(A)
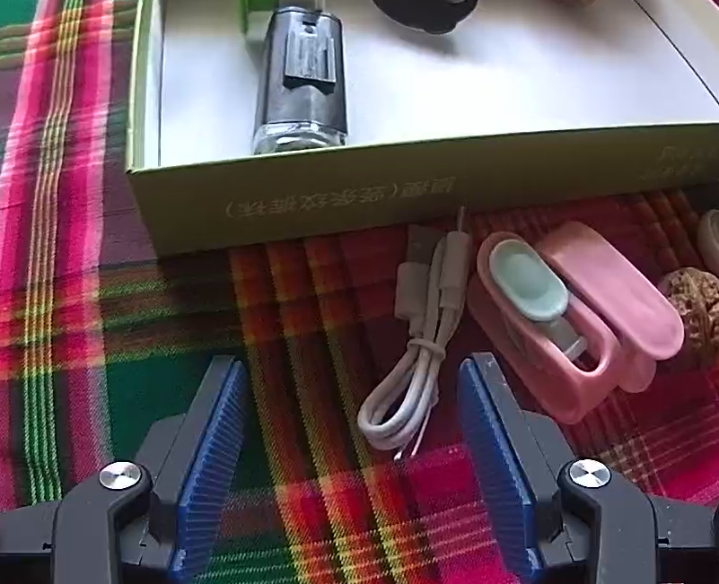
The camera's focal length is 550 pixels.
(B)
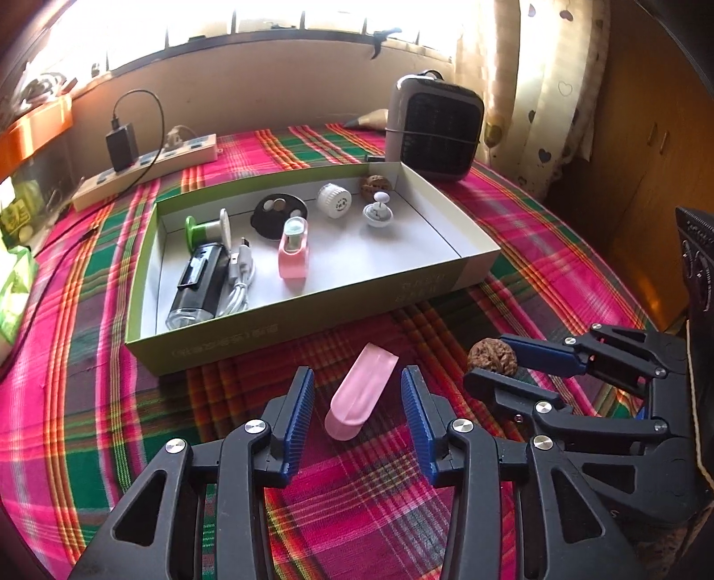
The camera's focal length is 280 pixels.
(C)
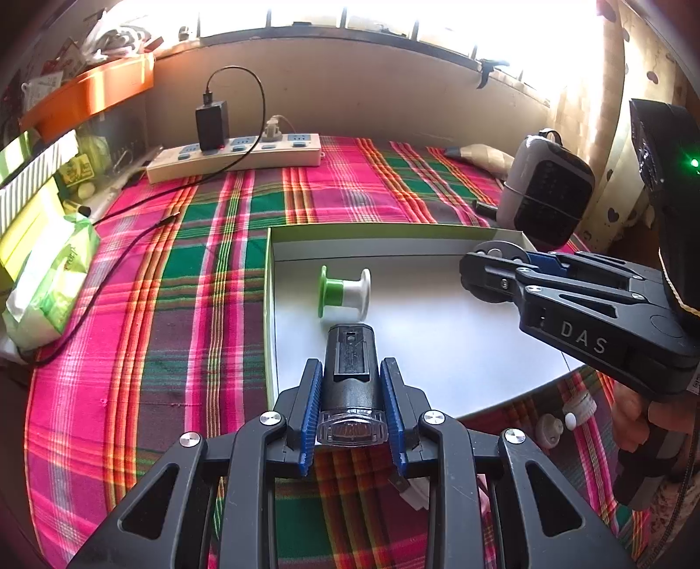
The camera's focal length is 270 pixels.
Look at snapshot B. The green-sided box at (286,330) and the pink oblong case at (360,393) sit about two inches from each other.
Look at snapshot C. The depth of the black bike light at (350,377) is four inches.
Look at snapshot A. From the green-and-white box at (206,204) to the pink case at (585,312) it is four inches.
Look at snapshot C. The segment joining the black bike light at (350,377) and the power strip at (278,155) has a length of twelve inches.
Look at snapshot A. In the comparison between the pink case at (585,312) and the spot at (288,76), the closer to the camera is the pink case at (585,312).
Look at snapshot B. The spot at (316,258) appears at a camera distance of eight inches.
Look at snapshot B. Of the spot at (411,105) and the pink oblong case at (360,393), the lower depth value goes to the pink oblong case at (360,393).
